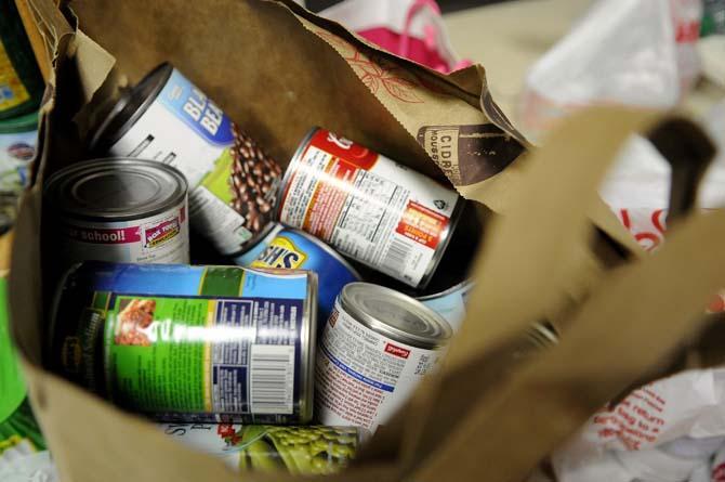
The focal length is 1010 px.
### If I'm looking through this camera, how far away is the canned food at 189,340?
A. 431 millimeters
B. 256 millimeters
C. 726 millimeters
A. 431 millimeters

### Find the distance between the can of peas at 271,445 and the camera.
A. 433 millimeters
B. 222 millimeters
A. 433 millimeters

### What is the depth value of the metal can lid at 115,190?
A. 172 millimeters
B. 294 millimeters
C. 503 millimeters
C. 503 millimeters

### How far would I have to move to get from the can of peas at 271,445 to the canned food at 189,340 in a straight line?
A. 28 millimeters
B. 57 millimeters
B. 57 millimeters

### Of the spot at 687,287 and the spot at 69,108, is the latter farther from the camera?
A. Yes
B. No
A. Yes

